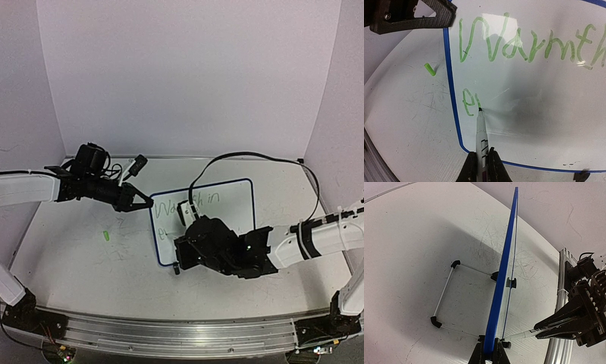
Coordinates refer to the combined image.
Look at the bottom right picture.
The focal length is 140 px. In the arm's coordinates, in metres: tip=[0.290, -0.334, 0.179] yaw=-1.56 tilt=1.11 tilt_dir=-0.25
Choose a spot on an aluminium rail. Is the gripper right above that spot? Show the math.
Aluminium rail: at (558, 345)
Where the gripper would land: (447, 352)
Offset right in the picture ~ 0.312 m
Offset up in the picture ~ 0.017 m
Picture right, in the arm's axes = (cos(yaw), sin(yaw)) = (cos(-1.56), sin(-1.56)) = (0.011, -1.000)
Picture up, in the arm's axes = (-sin(yaw), cos(yaw)) = (1.000, 0.011)
Move = offset right * picture right + offset up * picture up = 0.312 * (0.011, -1.000) + 0.017 * (1.000, 0.011) = (0.020, -0.312) m
Goal = tip + move = (0.290, -0.334) + (0.020, -0.312) = (0.310, -0.646) m
Length of the move = sqrt(0.020**2 + (-0.312)**2) = 0.313 m
Lined up (within 0.02 m)? 0.313 >= 0.02, so no
